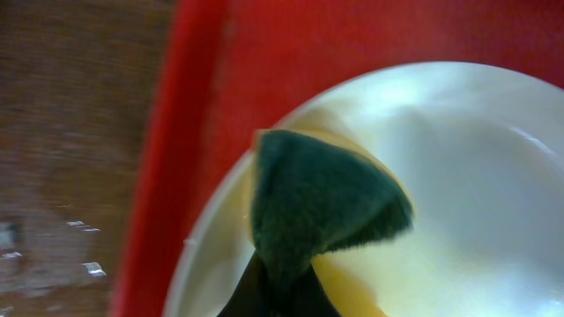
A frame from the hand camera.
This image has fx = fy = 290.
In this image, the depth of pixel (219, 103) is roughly 11 cm.
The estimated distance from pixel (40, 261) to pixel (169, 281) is 4 cm.
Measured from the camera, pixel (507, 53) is 12 cm away.
